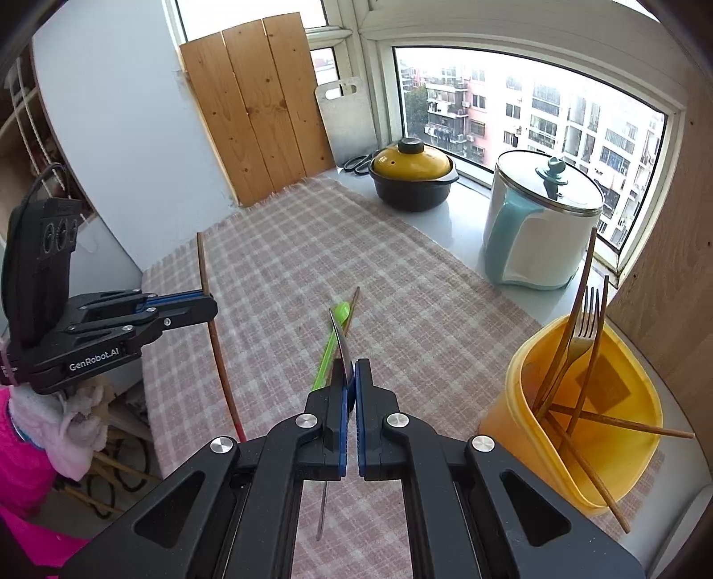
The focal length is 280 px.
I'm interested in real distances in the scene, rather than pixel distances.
What is the distance between pixel column 208, row 409 and pixel column 321, row 61, measured point to point? A rough figure will do.
Answer: Approx. 0.80 m.
Pixel column 321, row 61 is how far from the camera? A rough figure will do.
Answer: Approx. 0.51 m.
What's the straight distance from pixel column 163, row 304 over to pixel column 404, row 524? A rough figure will do.
Answer: Approx. 0.29 m.
Camera-to-pixel column 404, row 524 range? A rough figure will do.
Answer: Approx. 0.20 m.
Between pixel column 289, row 185 and pixel column 495, row 337, what's the distance? A rough figure will do.
Answer: Approx. 0.58 m.
